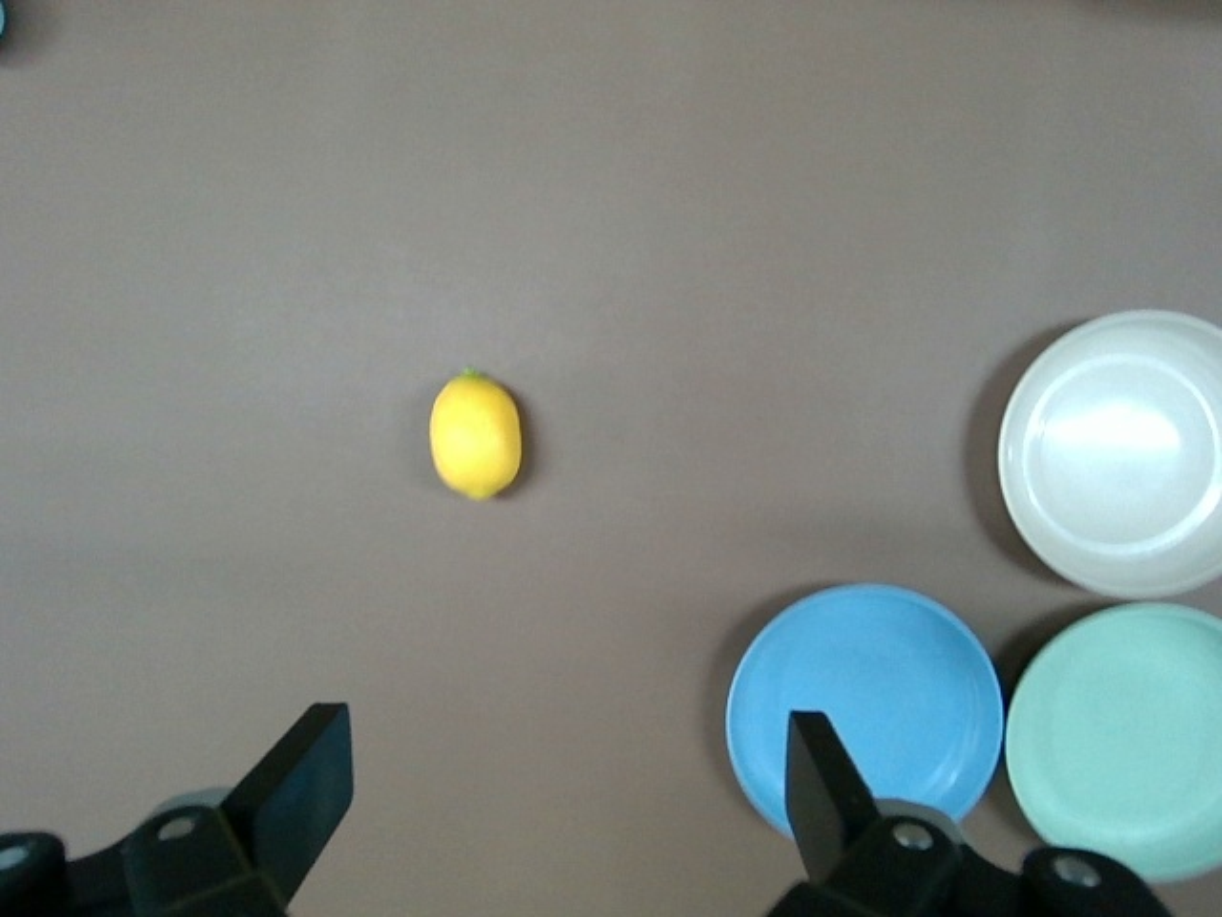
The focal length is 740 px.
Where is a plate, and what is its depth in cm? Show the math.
Location: (871, 654)
Endpoints: (726, 720), (1000, 692)
Size in pixels = √((1000 - 726)² + (720 - 692)²) = 275 px
Real size ≈ 19.6 cm
Depth = focal length · real size / size in pixels = 740 · 19.6 / 275 = 52.7 cm
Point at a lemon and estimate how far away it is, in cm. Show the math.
Location: (472, 425)
Endpoints: (475, 371), (475, 499)
Size in pixels = 499 - 371 = 128 px
Real size ≈ 9.1 cm
Depth = focal length · real size / size in pixels = 740 · 9.1 / 128 = 52.6 cm
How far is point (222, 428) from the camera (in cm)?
56.6
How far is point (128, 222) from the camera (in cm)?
56.1
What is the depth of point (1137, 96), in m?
0.525
